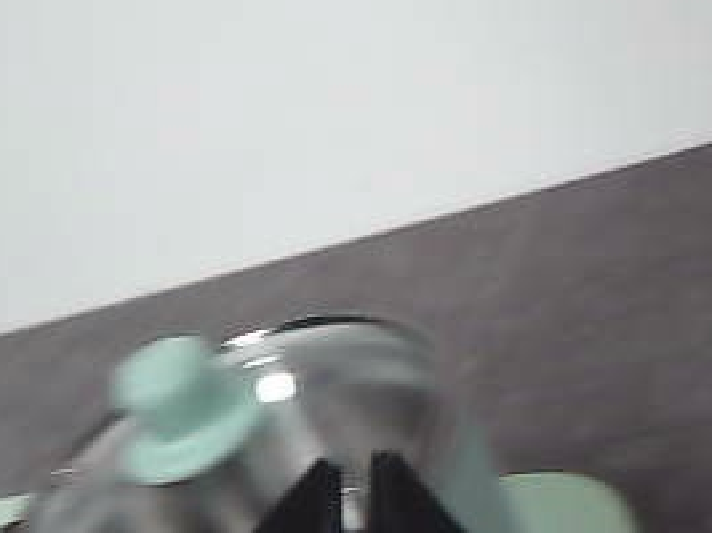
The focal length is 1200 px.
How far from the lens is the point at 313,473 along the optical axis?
11.7 cm

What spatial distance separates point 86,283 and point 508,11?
43.0 centimetres

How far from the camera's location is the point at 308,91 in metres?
0.847

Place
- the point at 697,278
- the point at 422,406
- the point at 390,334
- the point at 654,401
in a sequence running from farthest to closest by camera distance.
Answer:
the point at 697,278 → the point at 654,401 → the point at 390,334 → the point at 422,406

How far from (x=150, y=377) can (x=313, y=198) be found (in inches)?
21.22

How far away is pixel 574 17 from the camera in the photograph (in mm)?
760

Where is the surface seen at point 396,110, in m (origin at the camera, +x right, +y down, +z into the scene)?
(0.028, -0.109, 0.834)

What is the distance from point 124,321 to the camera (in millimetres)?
948

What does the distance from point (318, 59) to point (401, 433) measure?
1.614 ft

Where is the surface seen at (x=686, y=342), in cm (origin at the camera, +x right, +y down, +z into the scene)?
(16.2, 3.7, 59.3)

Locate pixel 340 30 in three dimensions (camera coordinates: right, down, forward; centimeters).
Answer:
(-1.1, -16.2, 81.5)

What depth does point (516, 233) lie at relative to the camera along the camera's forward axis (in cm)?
78.2

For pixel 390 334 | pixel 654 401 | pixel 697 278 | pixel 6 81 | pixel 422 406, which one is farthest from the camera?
pixel 6 81

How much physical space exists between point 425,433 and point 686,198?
0.414 meters

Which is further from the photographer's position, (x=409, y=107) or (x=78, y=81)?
(x=78, y=81)

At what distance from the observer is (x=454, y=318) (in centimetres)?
71.7

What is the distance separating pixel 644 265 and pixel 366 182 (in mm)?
256

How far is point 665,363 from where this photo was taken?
23.05 inches

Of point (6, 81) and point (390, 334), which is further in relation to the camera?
point (6, 81)

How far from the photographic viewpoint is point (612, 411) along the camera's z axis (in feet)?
1.870

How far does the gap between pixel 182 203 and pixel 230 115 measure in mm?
92

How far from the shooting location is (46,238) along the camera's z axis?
0.984 metres

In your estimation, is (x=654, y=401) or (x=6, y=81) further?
(x=6, y=81)
